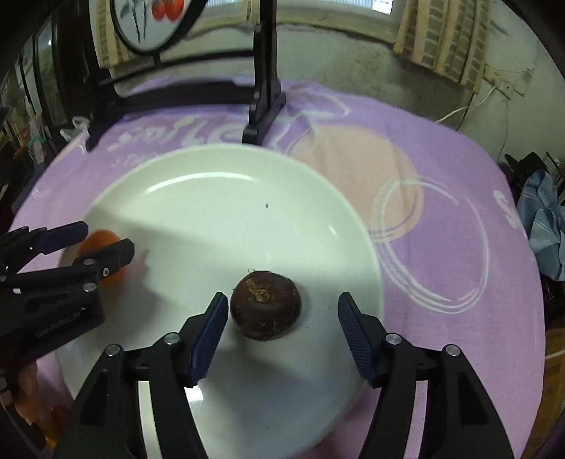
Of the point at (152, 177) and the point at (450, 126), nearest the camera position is the point at (152, 177).
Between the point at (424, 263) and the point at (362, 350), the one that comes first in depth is the point at (362, 350).
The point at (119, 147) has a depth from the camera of 9.3in.
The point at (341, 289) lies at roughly 5.4in from the camera.
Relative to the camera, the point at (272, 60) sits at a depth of 7.6in.
